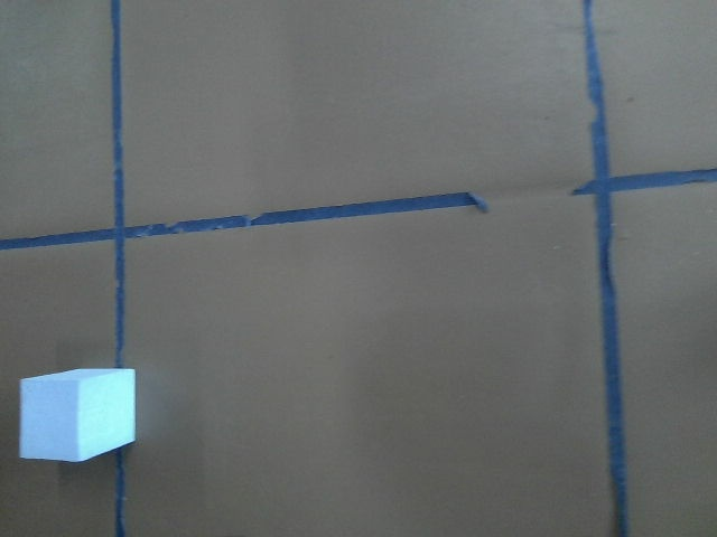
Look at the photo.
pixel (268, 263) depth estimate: 420 mm
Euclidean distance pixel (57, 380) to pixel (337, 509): 236 mm
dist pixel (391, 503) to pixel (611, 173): 283 mm
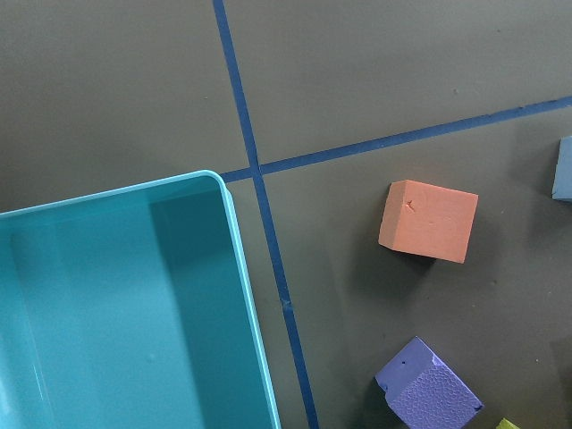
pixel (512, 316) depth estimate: 414 mm
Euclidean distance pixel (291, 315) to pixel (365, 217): 121 mm
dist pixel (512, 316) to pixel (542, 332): 36 mm
